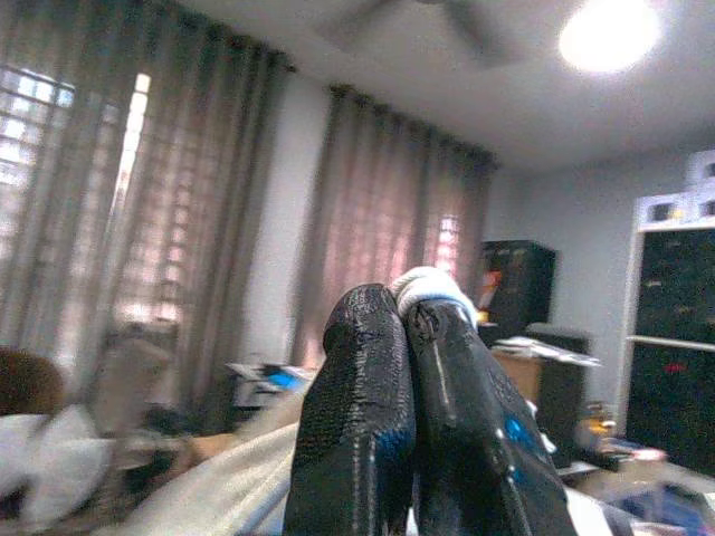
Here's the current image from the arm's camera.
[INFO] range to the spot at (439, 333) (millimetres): 74
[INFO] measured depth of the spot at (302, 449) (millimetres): 60
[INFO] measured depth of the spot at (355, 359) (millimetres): 66
